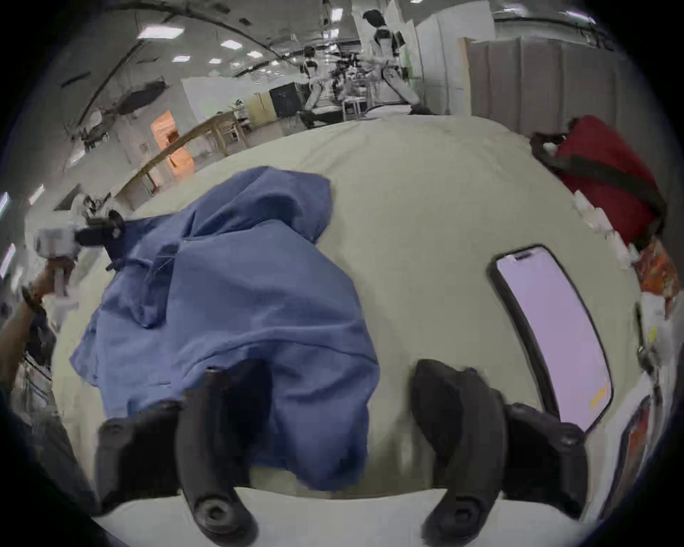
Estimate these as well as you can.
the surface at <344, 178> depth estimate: 25.8 cm
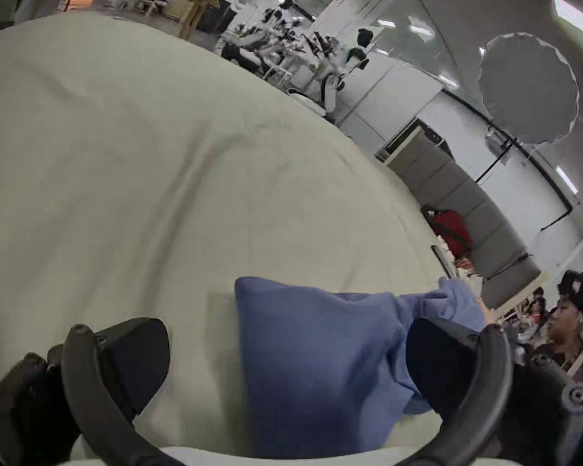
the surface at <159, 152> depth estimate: 15.4 cm
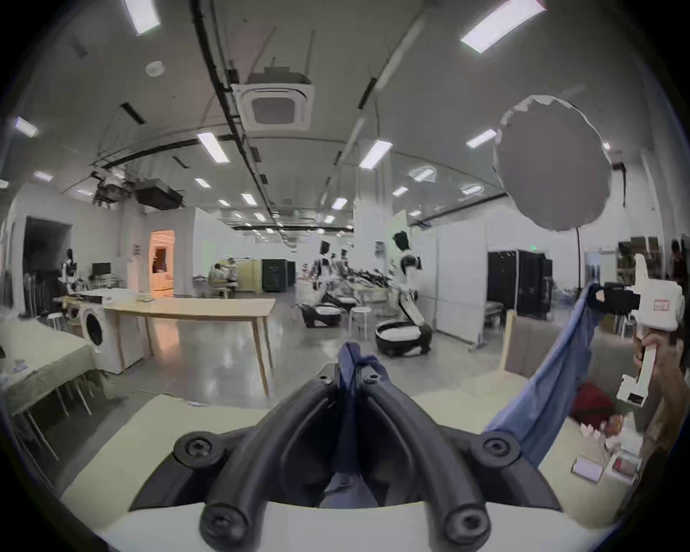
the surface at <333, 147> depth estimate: 582.8 cm
